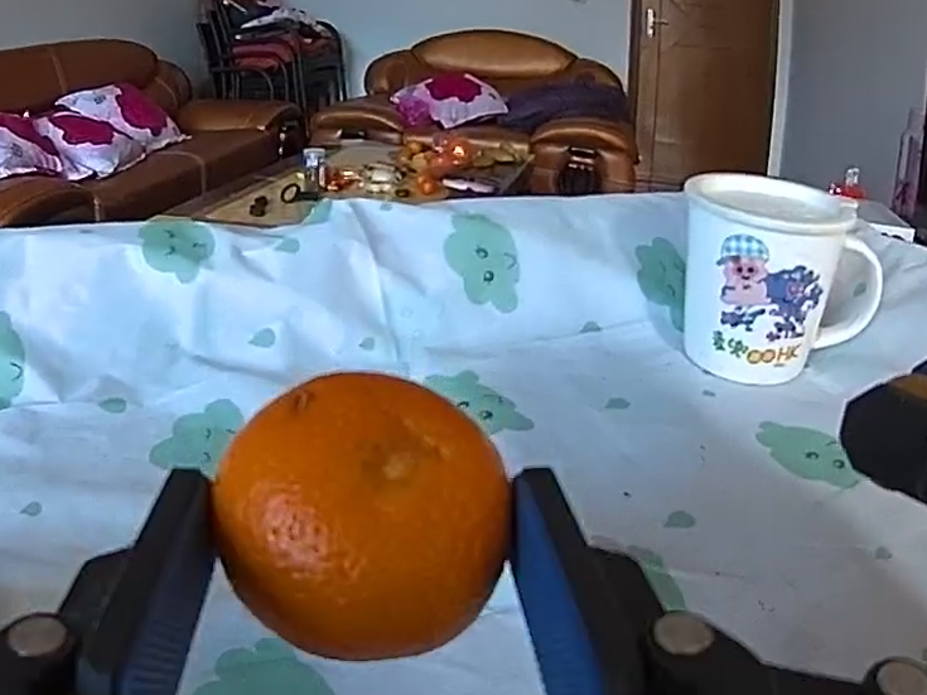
The physical width of the small orange fruit near <357, 491> comes out to 43 mm.
The z-distance from the camera to the small orange fruit near <357, 491> is 103 mm.
